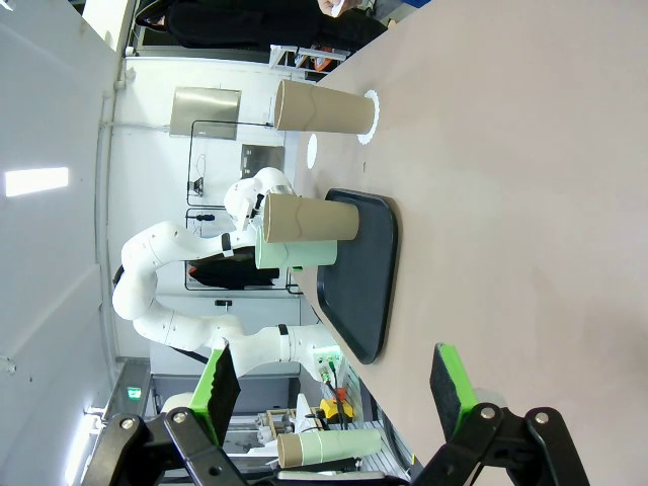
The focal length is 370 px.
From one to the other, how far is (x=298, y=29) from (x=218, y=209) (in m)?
2.56

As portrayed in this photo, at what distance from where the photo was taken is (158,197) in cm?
392.2

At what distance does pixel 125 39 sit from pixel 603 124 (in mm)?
4556

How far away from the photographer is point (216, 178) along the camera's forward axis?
4.10m

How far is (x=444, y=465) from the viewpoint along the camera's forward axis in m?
0.07

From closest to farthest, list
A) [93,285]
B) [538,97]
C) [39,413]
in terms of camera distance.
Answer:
[538,97]
[39,413]
[93,285]

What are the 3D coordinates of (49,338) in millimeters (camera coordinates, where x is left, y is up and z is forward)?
(2293, -695, 2365)

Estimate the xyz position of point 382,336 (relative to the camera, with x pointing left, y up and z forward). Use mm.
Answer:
(-81, -119, 519)

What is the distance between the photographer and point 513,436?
0.282ft

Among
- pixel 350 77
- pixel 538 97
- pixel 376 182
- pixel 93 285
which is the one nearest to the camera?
pixel 538 97

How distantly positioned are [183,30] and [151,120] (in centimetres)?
213.7

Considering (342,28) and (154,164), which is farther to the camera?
(154,164)

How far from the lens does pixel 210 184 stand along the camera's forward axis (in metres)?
4.09

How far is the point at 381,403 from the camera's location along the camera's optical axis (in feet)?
1.71

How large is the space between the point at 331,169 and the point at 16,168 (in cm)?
227.4

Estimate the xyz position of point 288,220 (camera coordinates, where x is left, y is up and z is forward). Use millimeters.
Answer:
(61, 55, 584)

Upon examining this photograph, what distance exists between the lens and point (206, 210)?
4.09 metres

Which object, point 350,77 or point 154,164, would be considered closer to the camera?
point 350,77

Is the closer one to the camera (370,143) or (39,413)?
(370,143)

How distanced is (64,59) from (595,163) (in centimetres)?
323.0

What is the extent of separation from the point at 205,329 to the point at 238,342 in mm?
128

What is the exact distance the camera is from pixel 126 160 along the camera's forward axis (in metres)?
3.69

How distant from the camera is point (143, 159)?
3.76 m
